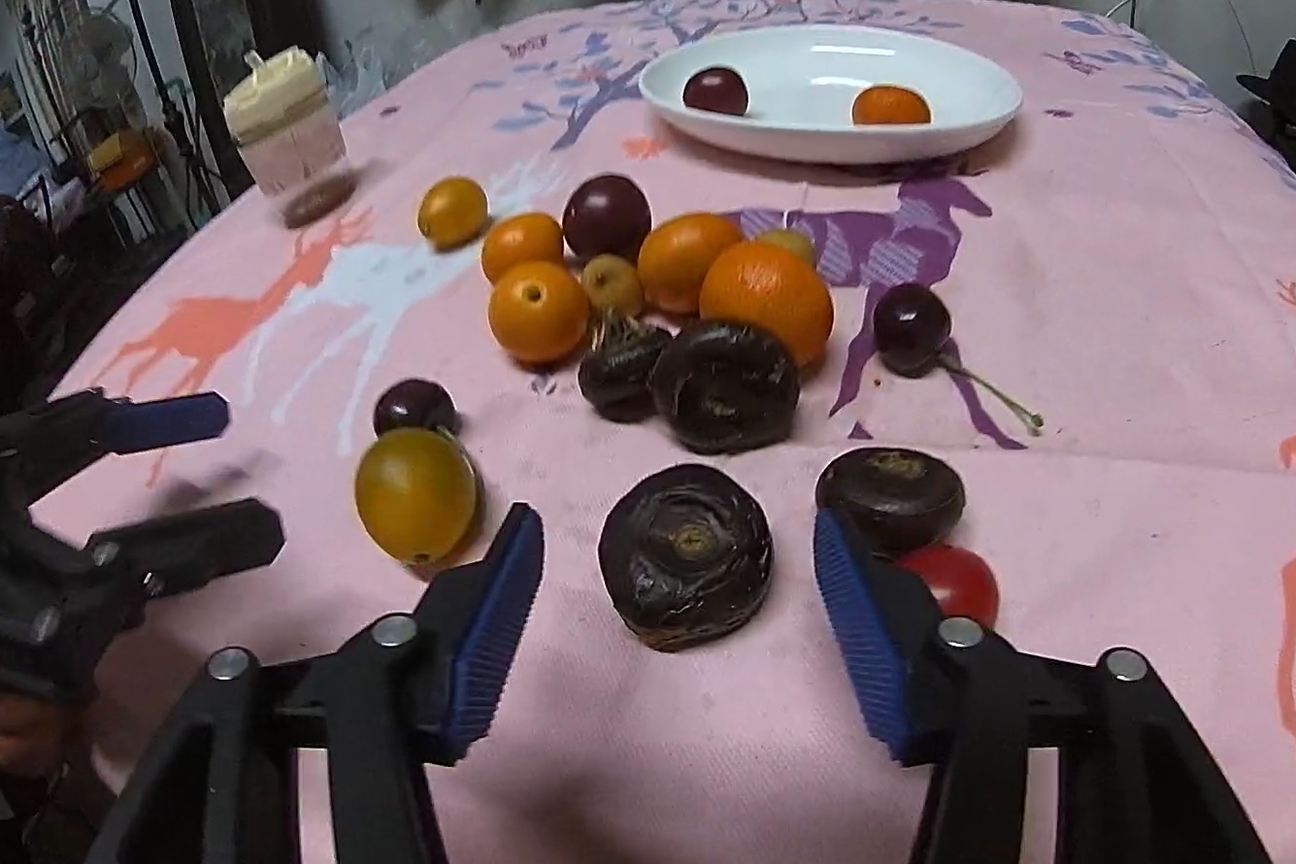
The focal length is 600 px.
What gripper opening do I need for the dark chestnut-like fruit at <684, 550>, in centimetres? I'd put it at 4.1cm.
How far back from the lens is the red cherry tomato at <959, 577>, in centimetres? Somewhere near 11.5cm.
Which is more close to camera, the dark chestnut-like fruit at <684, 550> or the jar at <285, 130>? The dark chestnut-like fruit sits closer.
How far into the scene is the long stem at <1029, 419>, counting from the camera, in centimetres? Looks like 17.0cm.
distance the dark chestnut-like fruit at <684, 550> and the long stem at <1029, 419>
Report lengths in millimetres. approx 120mm
